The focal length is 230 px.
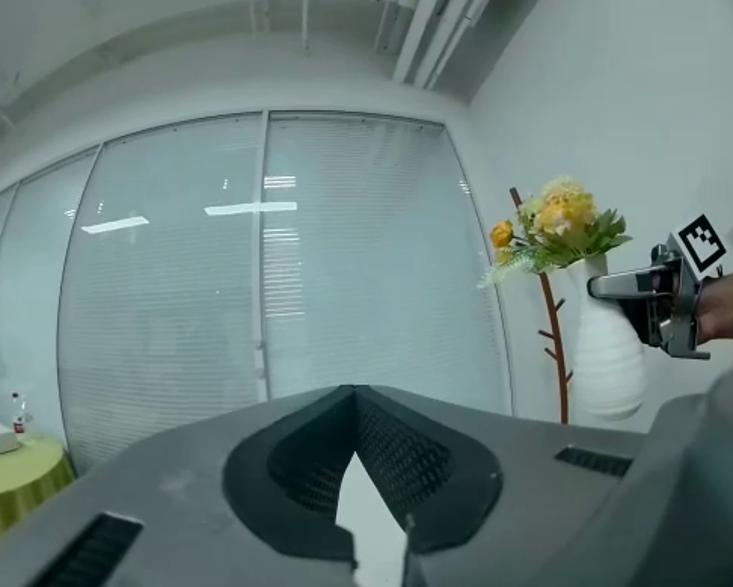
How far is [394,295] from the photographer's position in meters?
0.871

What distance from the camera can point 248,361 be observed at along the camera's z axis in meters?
0.701

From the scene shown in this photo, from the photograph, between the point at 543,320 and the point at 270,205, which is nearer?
the point at 270,205

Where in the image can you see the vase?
(610, 341)

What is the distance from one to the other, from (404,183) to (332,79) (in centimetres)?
83.7

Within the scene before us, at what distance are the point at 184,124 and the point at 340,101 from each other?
82.5 cm

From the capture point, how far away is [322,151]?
908 millimetres

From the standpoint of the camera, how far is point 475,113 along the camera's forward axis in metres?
1.152

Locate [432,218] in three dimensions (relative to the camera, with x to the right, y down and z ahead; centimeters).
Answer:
(29.8, -33.5, 97.5)

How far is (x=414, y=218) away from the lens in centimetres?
95.3

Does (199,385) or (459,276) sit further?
(459,276)

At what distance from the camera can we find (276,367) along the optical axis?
2.390 ft

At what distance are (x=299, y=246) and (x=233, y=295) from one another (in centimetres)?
29.9

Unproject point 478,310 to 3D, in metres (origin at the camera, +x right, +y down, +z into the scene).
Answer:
(0.490, 0.076, 0.953)

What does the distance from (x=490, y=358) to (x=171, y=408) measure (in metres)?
1.256

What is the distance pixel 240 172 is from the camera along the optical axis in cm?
79.2

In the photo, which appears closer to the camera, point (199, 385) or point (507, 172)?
point (199, 385)

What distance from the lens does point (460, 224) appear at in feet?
3.310
